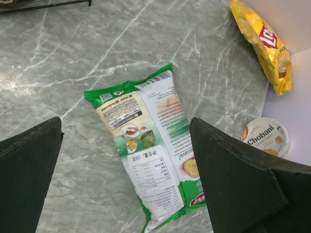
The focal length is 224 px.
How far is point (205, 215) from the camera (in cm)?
46.8
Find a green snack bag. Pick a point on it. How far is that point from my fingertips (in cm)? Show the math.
Where the fingertips would meet: pixel (125, 123), depth ≈ 14.9 cm
Green snack bag: pixel (146, 142), depth ≈ 36.2 cm
Ahead = object depth - fingertip depth = 36.2 - 14.9 = 21.3 cm
Right of the fingertips ≈ 2.6 cm
Down from the fingertips ≈ 5.8 cm
Straight-line distance = sqrt(ahead^2 + right^2 + down^2) = sqrt(21.3^2 + 2.6^2 + 5.8^2) = 22.2 cm
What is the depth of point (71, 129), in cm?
41.1
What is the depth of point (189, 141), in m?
0.375
